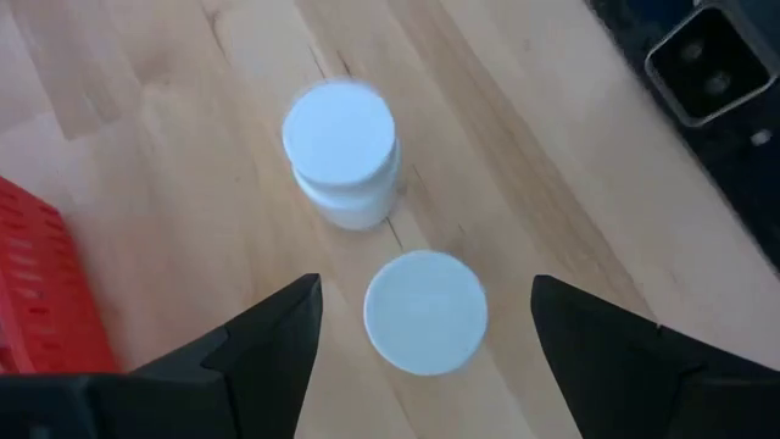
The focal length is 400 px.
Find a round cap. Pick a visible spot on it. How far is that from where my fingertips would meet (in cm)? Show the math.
Where the fingertips would meet: pixel (430, 291), depth ≈ 11.0 cm
Round cap: pixel (339, 126), depth ≈ 11.8 cm
Forward = object depth − fingertip depth = 11.8 − 11.0 = 0.8 cm
Right of the fingertips ≈ -2.6 cm
Down from the fingertips ≈ -4.8 cm
Straight-line distance = √(forward² + right² + down²) = √(0.8² + (-2.6)² + (-4.8)²) = 5.5 cm
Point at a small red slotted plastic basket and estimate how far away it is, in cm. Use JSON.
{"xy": [53, 333], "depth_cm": 13.9}
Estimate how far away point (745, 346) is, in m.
0.172
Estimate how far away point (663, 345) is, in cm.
6.6
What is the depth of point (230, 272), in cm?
18.0
